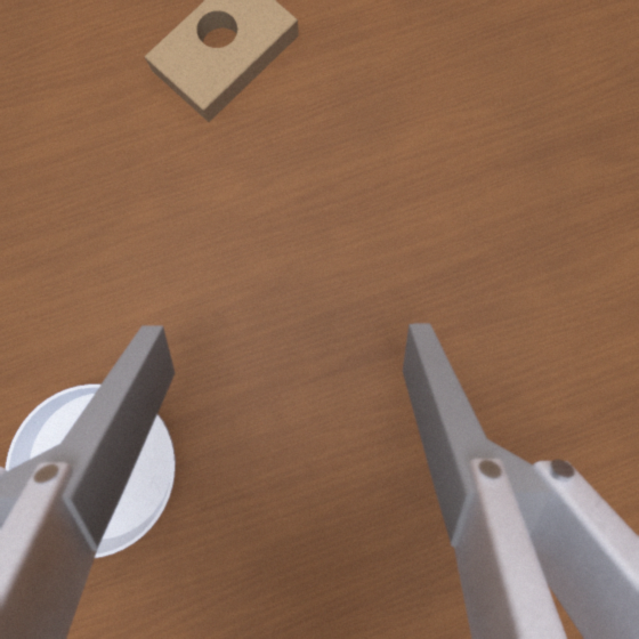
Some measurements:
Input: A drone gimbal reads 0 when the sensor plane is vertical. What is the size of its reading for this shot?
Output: 83 deg
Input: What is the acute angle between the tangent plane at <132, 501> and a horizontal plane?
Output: 0 deg
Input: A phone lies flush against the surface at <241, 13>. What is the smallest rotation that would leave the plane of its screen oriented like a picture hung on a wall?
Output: 90 deg
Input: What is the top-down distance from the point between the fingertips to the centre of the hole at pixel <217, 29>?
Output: 16.1cm
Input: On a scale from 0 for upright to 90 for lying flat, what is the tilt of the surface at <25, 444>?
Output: 18 deg
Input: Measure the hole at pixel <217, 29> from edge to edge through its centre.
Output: 2.0cm
